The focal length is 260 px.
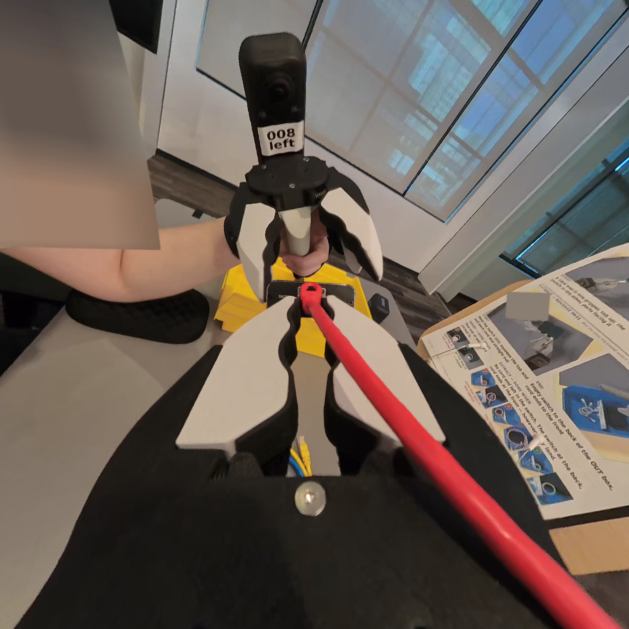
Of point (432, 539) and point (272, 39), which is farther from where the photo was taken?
point (272, 39)

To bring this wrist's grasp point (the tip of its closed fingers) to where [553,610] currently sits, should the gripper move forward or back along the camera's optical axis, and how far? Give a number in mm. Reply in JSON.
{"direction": "back", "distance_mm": 107}

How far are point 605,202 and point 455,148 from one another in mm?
2381

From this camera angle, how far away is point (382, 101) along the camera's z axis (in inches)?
95.85

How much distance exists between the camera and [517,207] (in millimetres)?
2760

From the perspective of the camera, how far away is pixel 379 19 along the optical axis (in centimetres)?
208.4

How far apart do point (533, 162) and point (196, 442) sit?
386.9cm

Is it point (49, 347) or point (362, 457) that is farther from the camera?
point (49, 347)

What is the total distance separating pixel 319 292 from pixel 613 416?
1.280ft

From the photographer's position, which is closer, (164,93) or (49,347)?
(49,347)

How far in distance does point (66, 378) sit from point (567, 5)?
12.922 feet

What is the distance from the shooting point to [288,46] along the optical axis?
17.3 centimetres

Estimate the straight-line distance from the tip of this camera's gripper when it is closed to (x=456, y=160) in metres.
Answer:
3.53

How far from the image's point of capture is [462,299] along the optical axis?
4.04 metres

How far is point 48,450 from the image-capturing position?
0.27 metres

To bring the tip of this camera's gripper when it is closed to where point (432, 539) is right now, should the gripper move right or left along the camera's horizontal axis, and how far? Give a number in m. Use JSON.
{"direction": "right", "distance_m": 0.021}

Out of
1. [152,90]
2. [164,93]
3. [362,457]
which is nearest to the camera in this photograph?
[362,457]

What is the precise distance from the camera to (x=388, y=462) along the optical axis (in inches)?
2.32

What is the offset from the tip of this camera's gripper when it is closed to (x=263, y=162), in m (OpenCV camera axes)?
(-0.047, -0.135, 0.102)

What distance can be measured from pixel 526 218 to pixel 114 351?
387.3 centimetres

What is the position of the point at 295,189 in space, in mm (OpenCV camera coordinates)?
(-16, -106, 223)

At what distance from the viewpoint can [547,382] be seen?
35.0 centimetres

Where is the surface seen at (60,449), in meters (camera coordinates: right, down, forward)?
(-0.259, 0.138, 0.269)

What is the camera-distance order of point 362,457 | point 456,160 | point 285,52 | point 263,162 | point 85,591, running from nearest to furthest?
point 85,591 → point 362,457 → point 285,52 → point 263,162 → point 456,160

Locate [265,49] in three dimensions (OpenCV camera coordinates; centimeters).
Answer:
(-3.1, -17.2, 17.1)

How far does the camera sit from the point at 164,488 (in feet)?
0.18

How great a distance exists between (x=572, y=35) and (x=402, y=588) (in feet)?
13.02
